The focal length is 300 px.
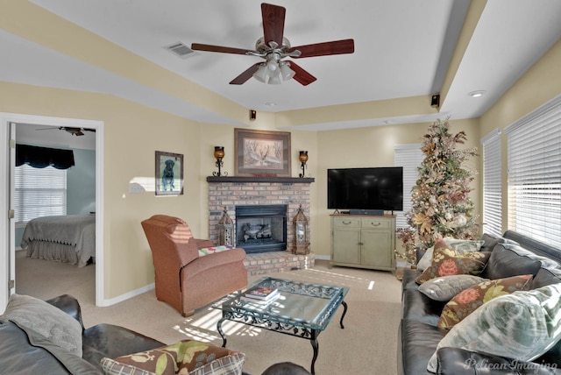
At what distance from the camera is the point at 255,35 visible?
2.70 m

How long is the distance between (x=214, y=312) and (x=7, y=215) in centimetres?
235

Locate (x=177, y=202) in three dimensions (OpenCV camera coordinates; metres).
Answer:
(-1.57, 0.23, 4.50)

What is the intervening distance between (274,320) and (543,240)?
247 centimetres

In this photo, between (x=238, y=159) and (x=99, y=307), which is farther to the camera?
(x=238, y=159)

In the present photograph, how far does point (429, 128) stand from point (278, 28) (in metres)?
2.66

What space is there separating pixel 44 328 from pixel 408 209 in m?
4.93

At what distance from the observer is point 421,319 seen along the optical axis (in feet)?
6.46

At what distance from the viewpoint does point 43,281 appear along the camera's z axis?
13.8 ft

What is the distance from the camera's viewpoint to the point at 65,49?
7.93 feet

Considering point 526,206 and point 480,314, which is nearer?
point 480,314

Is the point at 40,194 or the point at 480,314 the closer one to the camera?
the point at 480,314

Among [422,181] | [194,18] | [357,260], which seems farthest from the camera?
[357,260]

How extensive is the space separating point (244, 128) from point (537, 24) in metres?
3.99

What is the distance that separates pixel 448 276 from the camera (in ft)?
7.36

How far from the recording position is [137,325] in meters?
2.93

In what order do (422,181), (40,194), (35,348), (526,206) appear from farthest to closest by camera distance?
1. (40,194)
2. (422,181)
3. (526,206)
4. (35,348)

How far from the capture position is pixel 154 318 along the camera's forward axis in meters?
3.09

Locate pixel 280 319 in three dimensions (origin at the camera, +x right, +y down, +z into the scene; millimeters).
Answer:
(-3, 953, 2137)

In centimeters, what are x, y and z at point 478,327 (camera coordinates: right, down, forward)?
(82, 58, 123)

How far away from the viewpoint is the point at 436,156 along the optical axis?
376 cm

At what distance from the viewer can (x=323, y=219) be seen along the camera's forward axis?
564cm

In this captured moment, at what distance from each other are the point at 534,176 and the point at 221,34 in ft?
10.3
